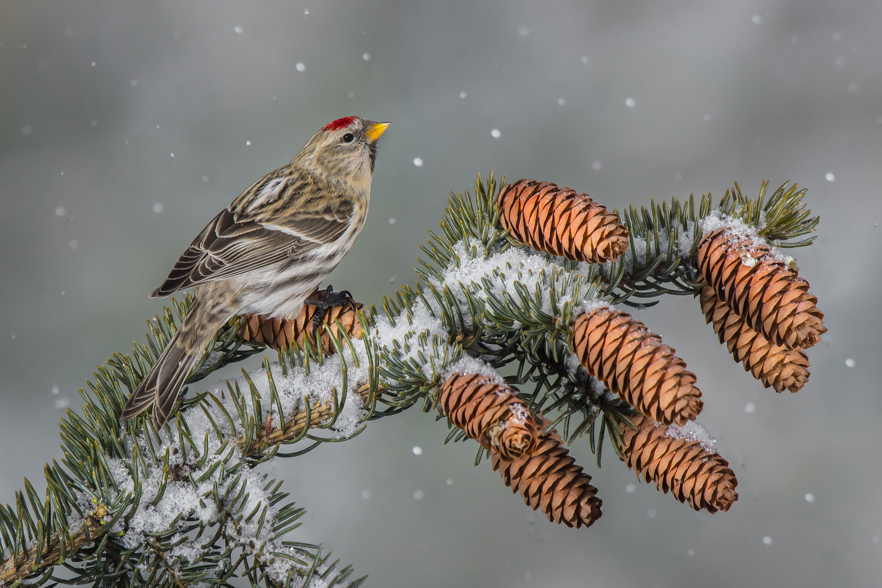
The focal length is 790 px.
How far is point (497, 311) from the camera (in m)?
0.259
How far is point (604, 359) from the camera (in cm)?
23.2
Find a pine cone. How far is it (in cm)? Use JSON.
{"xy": [562, 221], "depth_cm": 26.3}
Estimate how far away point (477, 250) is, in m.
0.292
